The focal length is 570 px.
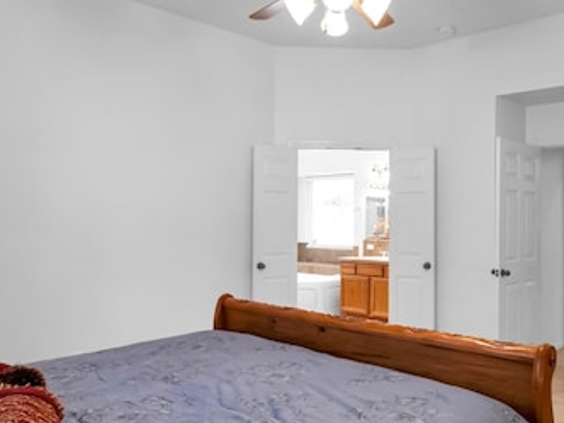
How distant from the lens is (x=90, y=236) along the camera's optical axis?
13.4ft

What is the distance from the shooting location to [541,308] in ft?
17.0

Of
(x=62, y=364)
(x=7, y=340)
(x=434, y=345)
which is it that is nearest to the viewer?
(x=434, y=345)

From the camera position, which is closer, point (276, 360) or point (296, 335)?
point (276, 360)

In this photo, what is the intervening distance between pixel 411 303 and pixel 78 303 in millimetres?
2630

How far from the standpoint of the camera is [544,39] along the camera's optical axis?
4.16 m

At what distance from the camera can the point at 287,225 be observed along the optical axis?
5010 mm

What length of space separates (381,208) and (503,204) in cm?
304

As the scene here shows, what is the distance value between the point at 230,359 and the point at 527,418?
115cm

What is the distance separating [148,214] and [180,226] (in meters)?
0.29

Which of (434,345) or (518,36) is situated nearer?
(434,345)

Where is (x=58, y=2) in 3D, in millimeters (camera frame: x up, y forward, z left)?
(1362, 3946, 1432)

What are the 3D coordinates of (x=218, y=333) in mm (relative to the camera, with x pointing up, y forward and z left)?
(-601, 2869, 302)

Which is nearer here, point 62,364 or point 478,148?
point 62,364

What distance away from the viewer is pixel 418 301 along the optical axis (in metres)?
4.86

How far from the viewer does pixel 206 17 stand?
4.54m

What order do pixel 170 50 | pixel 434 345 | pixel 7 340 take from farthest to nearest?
pixel 170 50, pixel 7 340, pixel 434 345

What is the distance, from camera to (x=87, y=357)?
2546 mm

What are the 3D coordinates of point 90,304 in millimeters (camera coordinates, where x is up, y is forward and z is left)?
(-631, 4060, 1267)

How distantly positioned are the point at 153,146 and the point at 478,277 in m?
2.79

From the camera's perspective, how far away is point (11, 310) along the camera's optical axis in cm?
371

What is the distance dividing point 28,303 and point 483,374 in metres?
2.94

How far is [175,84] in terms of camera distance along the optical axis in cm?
454
